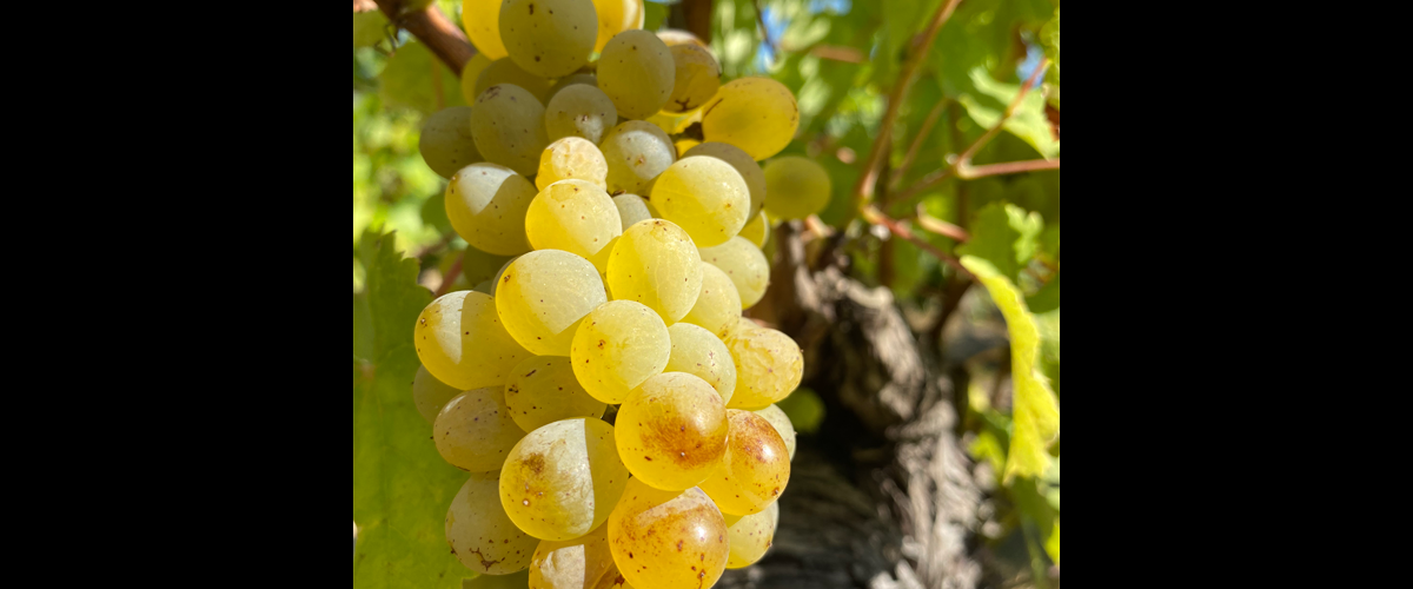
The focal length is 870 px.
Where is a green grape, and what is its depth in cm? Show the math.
Position in the image: (563, 480)
Opposite edges: (515, 522), (612, 435)
Apparent size = √((612 - 515)² + (522 - 435)²) = 130 px
Actual size ≈ 1.6 cm
Distance from the camera = focal length · actual size / apparent size = 870 · 1.6 / 130 = 10.7 cm
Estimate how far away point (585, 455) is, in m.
0.109
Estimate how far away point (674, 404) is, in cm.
10.6
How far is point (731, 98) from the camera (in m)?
0.149
